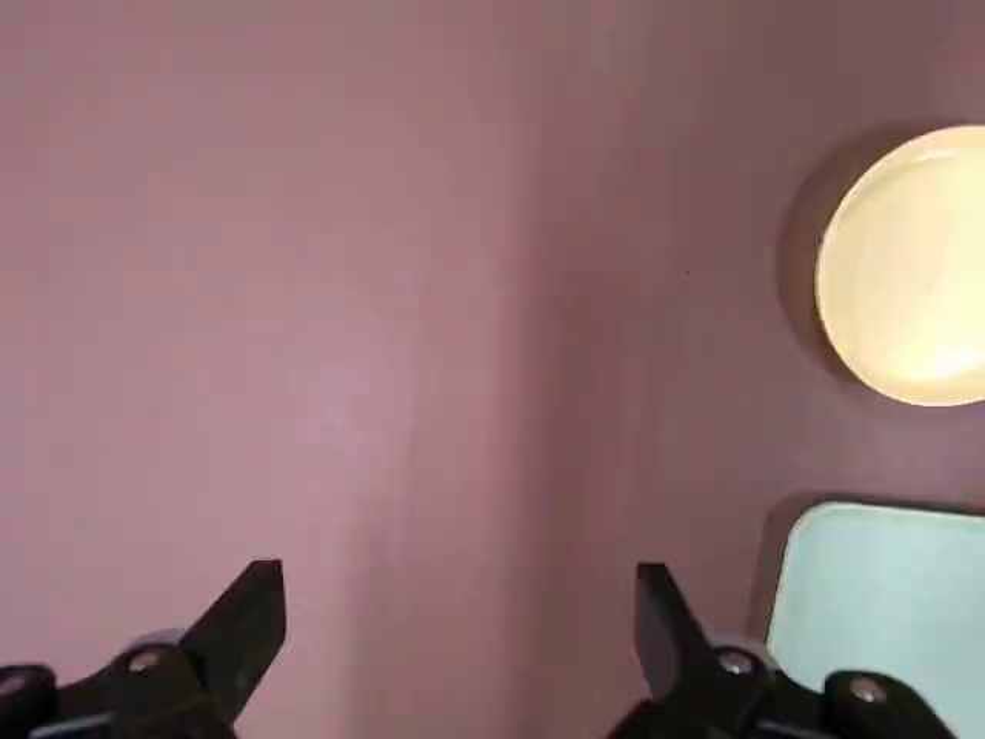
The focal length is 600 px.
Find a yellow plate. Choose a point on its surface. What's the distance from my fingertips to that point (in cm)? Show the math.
Where the fingertips would meet: at (463, 572), depth ≈ 15.6 cm
Yellow plate: at (901, 260), depth ≈ 41.2 cm
Forward = object depth - fingertip depth = 41.2 - 15.6 = 25.6 cm
Right of the fingertips ≈ 29.1 cm
Down from the fingertips ≈ -13.2 cm
Distance = sqrt(forward^2 + right^2 + down^2) = sqrt(25.6^2 + 29.1^2 + (-13.2)^2) = 40.9 cm
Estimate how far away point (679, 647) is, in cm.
10.5
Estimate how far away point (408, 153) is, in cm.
40.7
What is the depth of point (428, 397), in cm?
43.2
